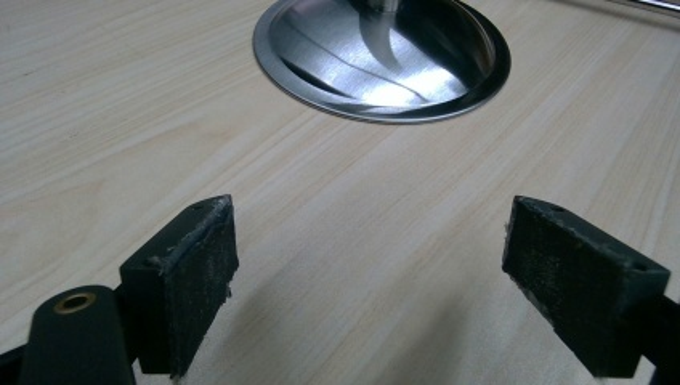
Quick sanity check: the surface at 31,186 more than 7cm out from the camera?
Yes
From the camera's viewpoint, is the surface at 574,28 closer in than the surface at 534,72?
No
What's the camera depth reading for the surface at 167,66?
19cm
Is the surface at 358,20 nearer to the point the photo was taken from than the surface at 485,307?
No
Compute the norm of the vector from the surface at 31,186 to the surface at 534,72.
25cm
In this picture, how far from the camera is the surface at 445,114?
17cm
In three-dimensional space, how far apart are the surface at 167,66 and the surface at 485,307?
19cm
